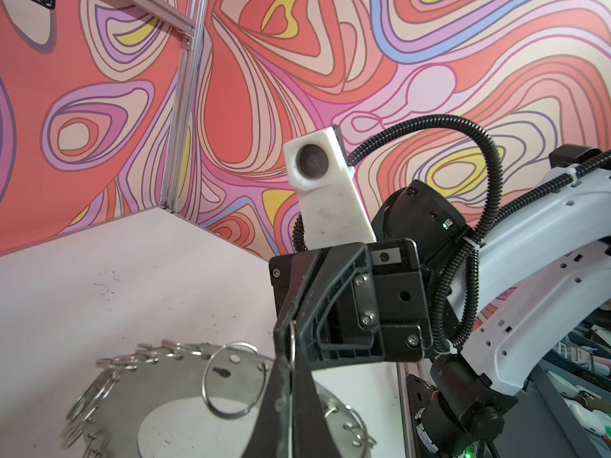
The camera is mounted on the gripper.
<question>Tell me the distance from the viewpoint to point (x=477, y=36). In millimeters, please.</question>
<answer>515 mm</answer>
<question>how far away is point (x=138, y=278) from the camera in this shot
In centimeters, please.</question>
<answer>47.3 cm</answer>
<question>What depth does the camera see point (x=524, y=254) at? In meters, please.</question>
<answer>0.275 m</answer>
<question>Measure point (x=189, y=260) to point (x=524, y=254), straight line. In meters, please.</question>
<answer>0.573 m</answer>
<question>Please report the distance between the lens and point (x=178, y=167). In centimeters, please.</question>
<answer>75.7 cm</answer>
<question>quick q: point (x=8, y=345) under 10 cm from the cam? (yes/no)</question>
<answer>no</answer>
